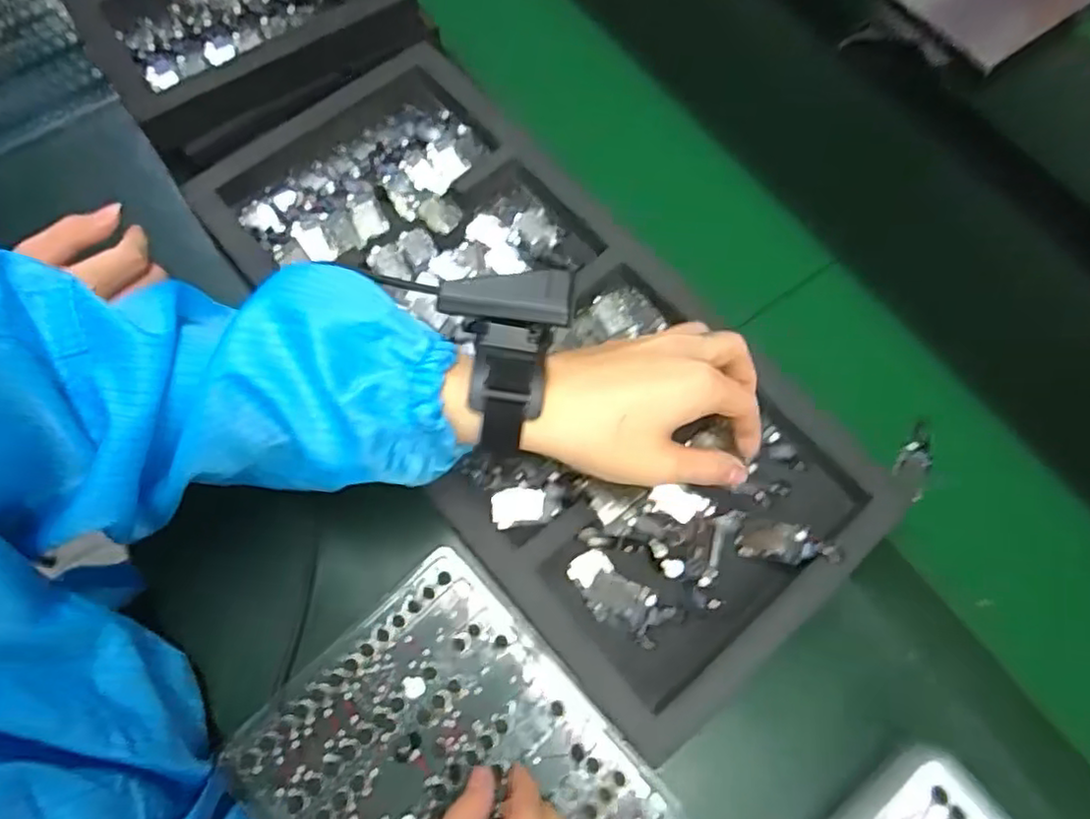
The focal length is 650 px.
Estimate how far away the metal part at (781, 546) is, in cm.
38.6
